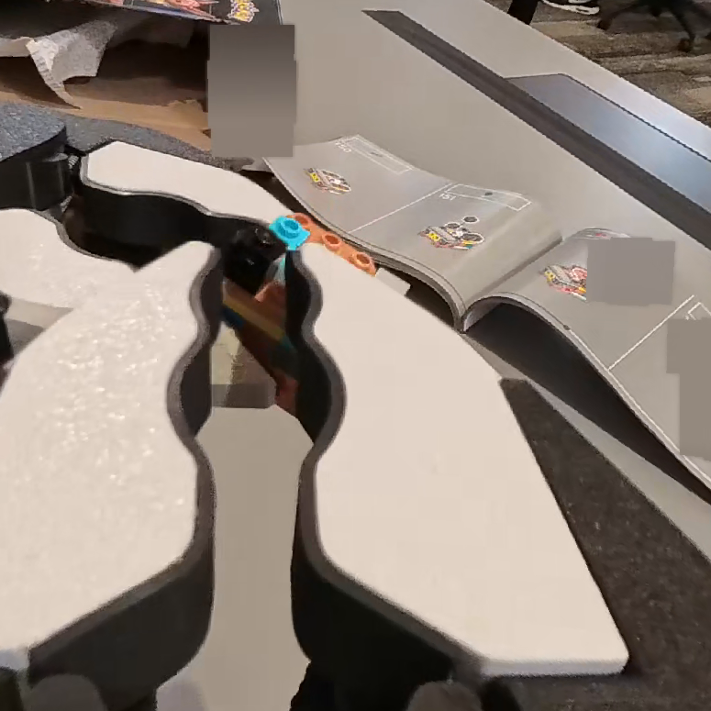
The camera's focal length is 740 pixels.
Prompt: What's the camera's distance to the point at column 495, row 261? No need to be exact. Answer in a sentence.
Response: Judging by eye, the point at column 495, row 261 is 18 inches from the camera.

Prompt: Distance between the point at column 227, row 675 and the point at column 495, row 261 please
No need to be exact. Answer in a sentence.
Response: The straight-line distance between the point at column 227, row 675 and the point at column 495, row 261 is 11 inches.

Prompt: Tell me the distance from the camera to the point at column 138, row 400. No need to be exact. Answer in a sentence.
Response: The point at column 138, row 400 appears at a camera distance of 3 inches.

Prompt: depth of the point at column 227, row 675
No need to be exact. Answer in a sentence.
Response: The camera is separated from the point at column 227, row 675 by 10 inches.

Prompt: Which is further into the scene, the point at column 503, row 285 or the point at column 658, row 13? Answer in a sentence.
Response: Of the point at column 503, row 285 and the point at column 658, row 13, the camera is farther from the point at column 658, row 13.

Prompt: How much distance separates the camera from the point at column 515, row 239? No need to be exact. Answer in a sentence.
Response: Judging by eye, the point at column 515, row 239 is 18 inches from the camera.

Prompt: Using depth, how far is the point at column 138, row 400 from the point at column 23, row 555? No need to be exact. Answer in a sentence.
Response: The real-world distance between the point at column 138, row 400 and the point at column 23, row 555 is approximately 1 inch.

